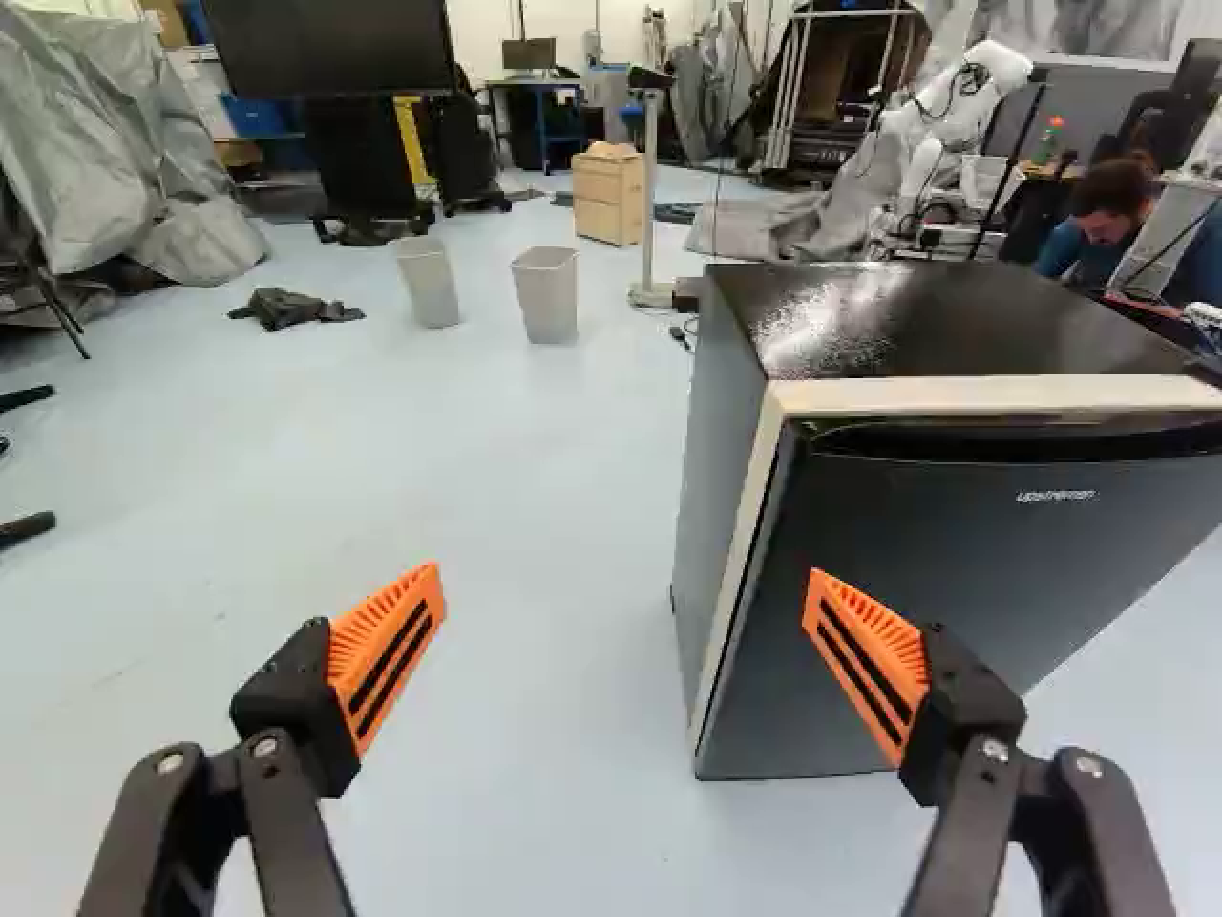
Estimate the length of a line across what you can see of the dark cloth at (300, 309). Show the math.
Physical size ≈ 71.1 cm
Opposite edges: (231, 309), (361, 309)
Size in pixels = 361 - 231 = 130 px
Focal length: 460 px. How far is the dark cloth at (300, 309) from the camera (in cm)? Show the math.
Depth = focal length * physical size / size in pixels = 460 * 71.1 / 130 = 251.6 cm
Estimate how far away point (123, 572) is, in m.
1.144
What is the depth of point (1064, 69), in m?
2.135
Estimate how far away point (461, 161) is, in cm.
406.9
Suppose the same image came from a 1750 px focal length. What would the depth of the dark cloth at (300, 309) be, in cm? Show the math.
Depth = focal length * physical size / size in pixels = 1750 * 71.1 / 130 = 957.1 cm
